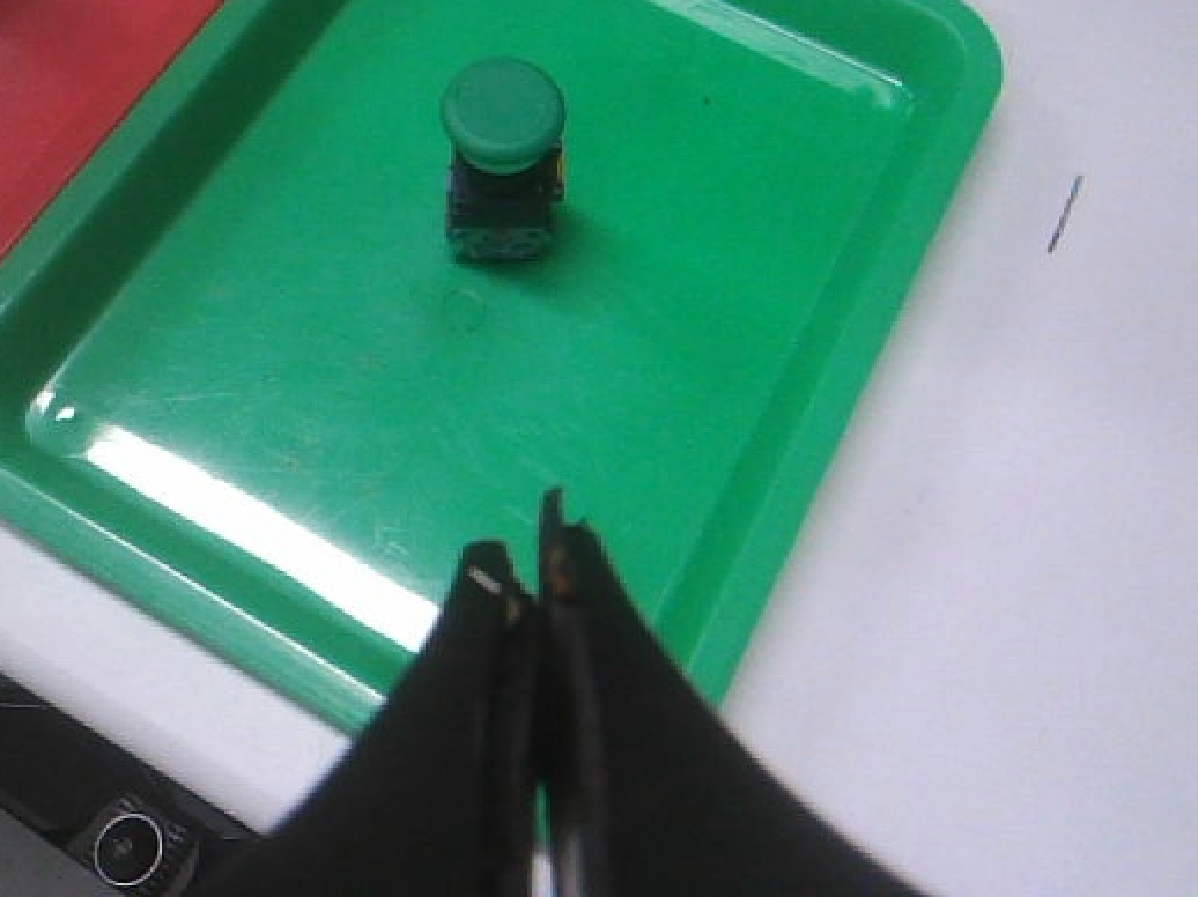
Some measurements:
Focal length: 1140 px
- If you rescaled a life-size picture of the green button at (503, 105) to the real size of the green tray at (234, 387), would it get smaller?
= no
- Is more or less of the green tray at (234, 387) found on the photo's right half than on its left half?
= less
